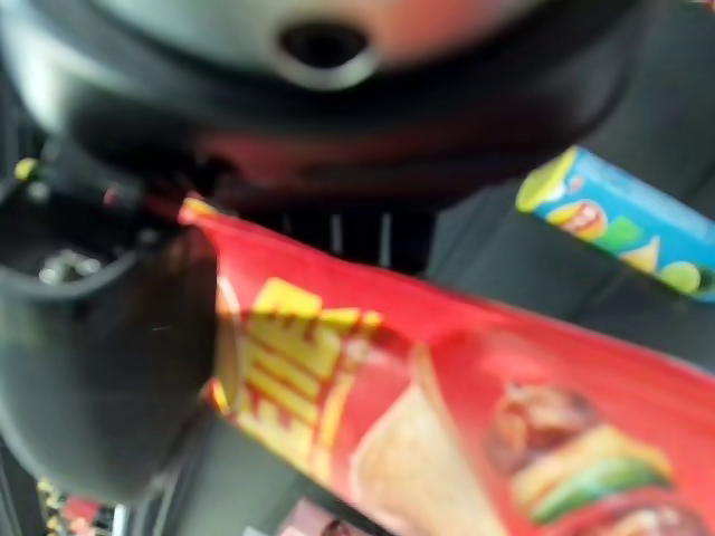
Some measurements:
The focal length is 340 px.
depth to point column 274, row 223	0.101m
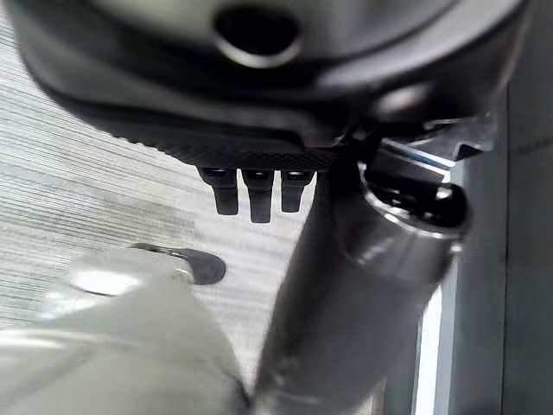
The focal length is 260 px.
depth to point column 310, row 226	0.069m
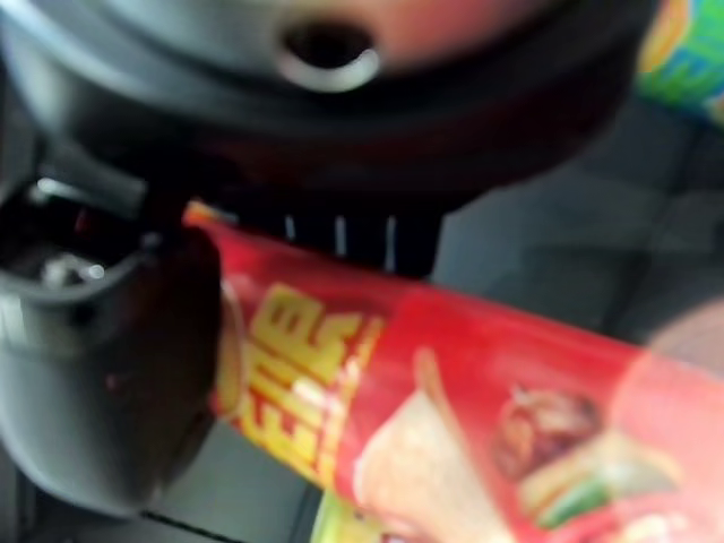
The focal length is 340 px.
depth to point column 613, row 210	0.262m
